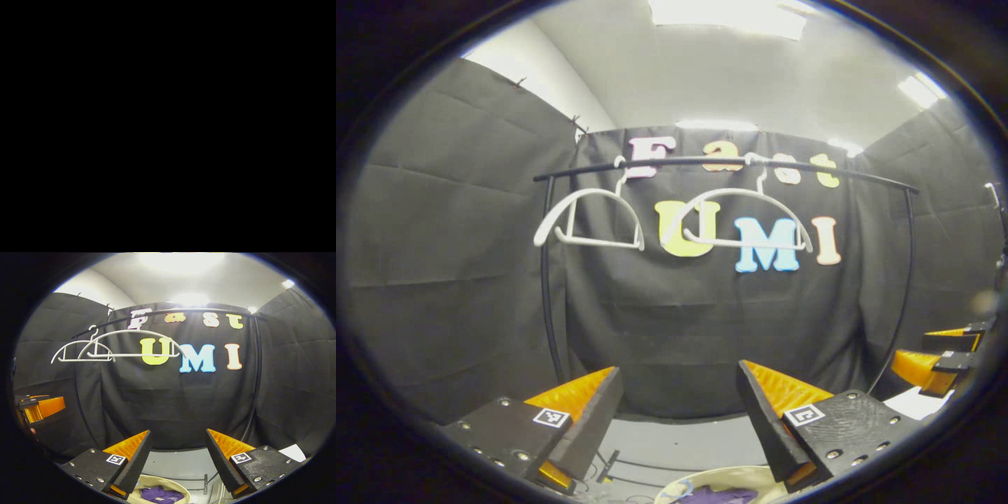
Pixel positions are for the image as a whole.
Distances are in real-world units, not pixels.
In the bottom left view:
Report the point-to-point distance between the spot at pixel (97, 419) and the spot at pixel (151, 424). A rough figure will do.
25 inches
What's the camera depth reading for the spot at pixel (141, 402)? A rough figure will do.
41 inches
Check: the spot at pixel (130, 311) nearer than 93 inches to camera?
Yes
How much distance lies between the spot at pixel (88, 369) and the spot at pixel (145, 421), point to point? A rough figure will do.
34 inches
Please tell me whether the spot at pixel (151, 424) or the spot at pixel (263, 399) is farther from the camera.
The spot at pixel (151, 424)
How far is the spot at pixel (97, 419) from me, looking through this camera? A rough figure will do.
40 inches
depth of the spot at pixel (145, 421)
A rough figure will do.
42 inches
